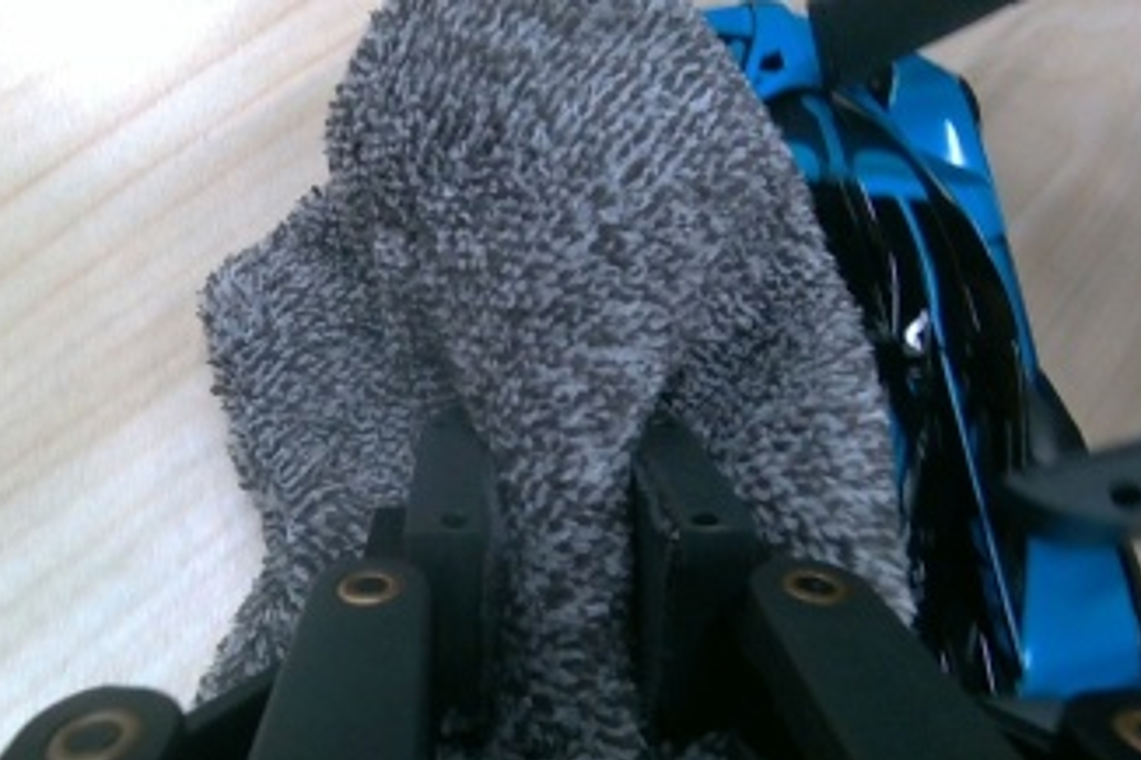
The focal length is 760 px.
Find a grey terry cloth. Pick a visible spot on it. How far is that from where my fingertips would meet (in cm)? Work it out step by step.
Where the fingertips would meet: at (545, 464), depth: about 11.2 cm
Grey terry cloth: at (575, 295), depth: about 7.8 cm
Forward = object depth - fingertip depth = 7.8 - 11.2 = -3.4 cm
Right of the fingertips: about 0.0 cm
Down from the fingertips: about -1.9 cm
Total distance = sqrt(forward^2 + right^2 + down^2) = sqrt((-3.4)^2 + 0.0^2 + (-1.9)^2) = 3.9 cm
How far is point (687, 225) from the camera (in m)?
0.08
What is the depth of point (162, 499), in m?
0.12
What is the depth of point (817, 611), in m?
0.06
